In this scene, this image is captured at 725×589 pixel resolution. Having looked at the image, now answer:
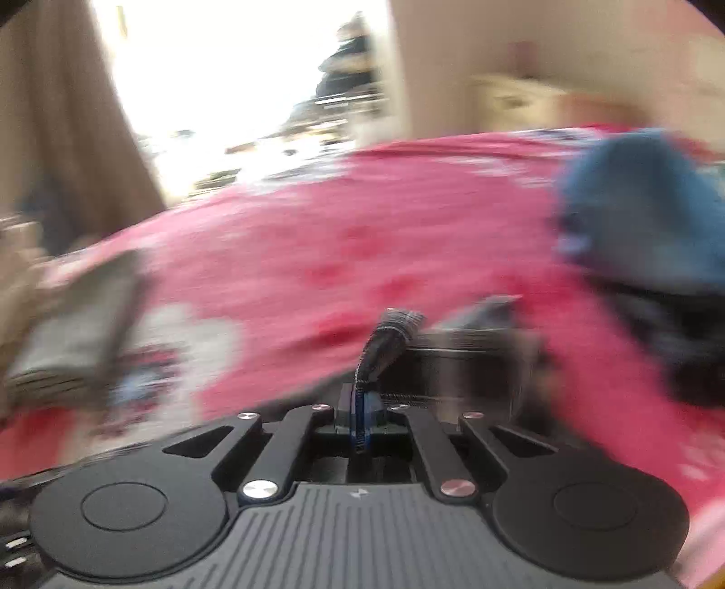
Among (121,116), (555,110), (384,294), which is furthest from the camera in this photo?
(121,116)

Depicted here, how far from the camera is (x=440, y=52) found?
44.65 inches

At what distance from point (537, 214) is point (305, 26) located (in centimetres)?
190.8

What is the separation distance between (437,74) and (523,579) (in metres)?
1.637

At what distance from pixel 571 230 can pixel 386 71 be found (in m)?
1.508

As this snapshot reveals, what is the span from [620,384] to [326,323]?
0.891 feet

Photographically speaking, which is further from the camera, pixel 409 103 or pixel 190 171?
pixel 190 171

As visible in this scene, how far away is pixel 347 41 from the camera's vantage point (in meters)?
1.395

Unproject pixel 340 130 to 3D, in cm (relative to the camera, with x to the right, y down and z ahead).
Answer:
(-14.8, -109.9, 181.4)

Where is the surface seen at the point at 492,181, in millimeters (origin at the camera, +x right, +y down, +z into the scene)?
(195, -201, 464)

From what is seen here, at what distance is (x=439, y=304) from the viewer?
0.313 m

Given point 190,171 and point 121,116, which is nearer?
point 121,116

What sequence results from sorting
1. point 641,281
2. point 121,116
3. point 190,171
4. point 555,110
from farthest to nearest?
point 190,171 → point 121,116 → point 555,110 → point 641,281

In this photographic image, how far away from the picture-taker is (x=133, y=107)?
1.065 metres

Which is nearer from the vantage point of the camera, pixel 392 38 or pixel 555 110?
pixel 555 110

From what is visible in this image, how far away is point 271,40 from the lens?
4.788 feet

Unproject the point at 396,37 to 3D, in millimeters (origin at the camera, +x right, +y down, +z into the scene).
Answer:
(135, -1195, 1096)

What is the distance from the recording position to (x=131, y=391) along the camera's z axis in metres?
0.296

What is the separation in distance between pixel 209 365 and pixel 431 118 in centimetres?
148.2

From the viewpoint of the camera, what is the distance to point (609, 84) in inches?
32.09

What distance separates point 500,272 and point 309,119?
1.997 metres

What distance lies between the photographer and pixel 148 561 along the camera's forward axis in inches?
1.28

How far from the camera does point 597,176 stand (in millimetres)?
244
